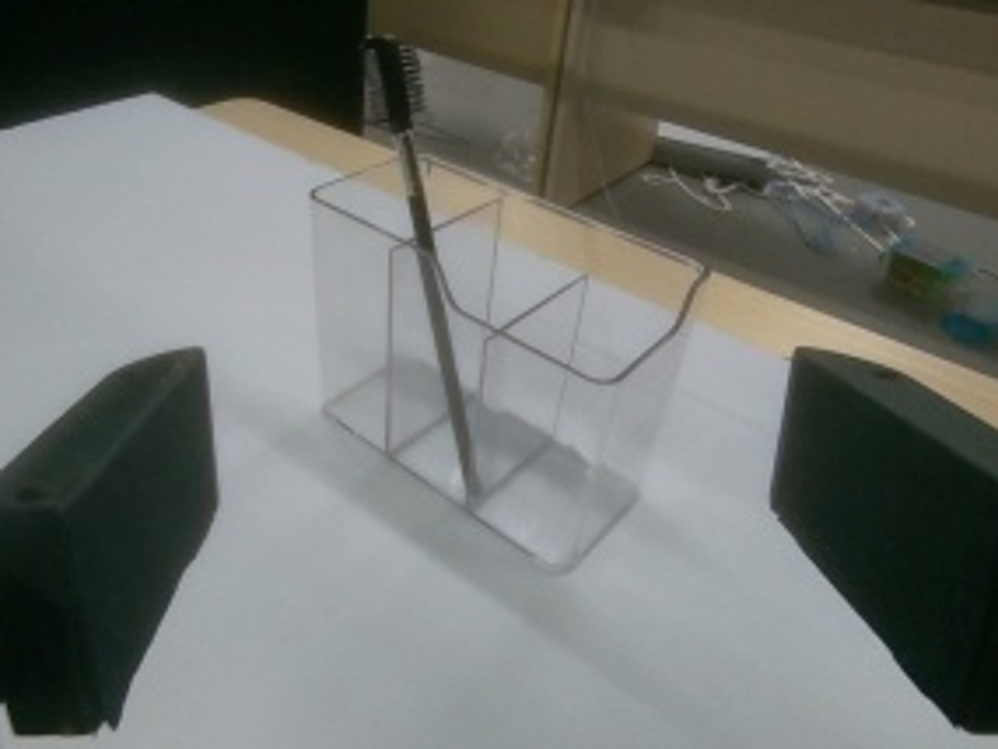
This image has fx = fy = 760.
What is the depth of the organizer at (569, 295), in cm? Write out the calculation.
Physical size ~ 13.5 cm
Edges: (315, 295), (661, 430)
Size in pixels = sqrt((661 - 315)**2 + (430 - 295)**2) = 371 px
Distance from the camera = focal length * physical size / size in pixels = 760 * 13.5 / 371 = 27.7 cm
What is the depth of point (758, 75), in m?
1.53
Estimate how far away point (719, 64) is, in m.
1.57
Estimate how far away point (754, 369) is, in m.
0.37
